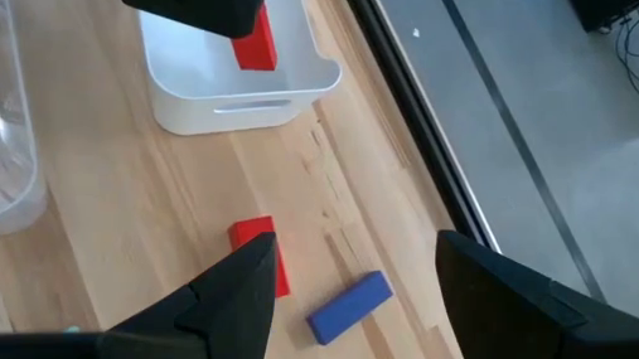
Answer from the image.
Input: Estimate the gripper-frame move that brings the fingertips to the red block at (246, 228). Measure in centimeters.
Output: 6.8 cm to the left, 8.5 cm down, 17.3 cm forward.
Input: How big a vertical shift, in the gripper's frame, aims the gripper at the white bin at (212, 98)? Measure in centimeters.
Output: 1.0 cm up.
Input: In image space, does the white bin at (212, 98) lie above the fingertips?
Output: Yes.
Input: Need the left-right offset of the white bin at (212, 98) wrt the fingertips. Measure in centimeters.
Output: 8.4 cm to the left.
